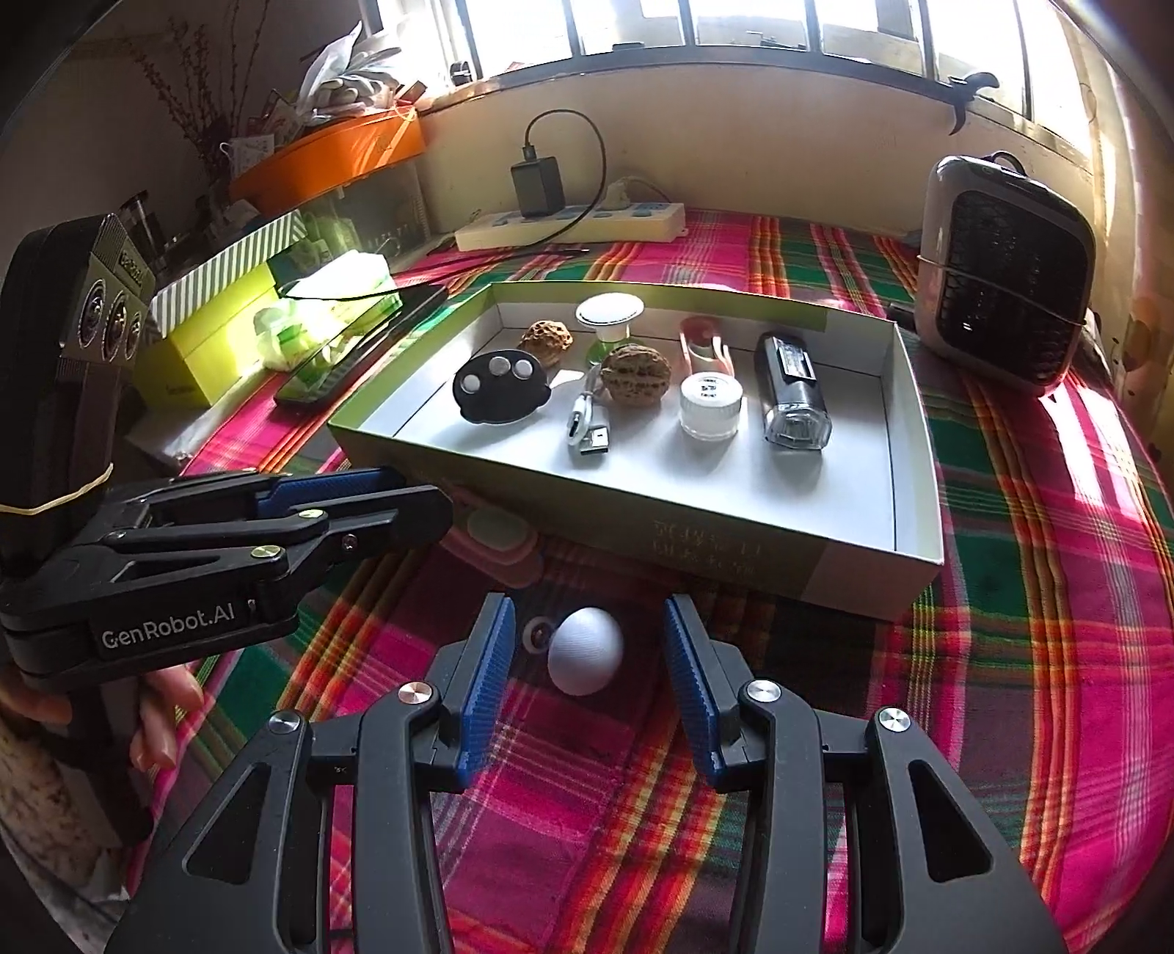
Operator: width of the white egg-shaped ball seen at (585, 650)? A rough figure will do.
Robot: Approx. 2 centimetres.
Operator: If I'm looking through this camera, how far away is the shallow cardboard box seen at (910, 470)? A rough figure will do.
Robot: Approx. 14 centimetres.
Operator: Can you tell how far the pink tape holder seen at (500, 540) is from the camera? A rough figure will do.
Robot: Approx. 14 centimetres.
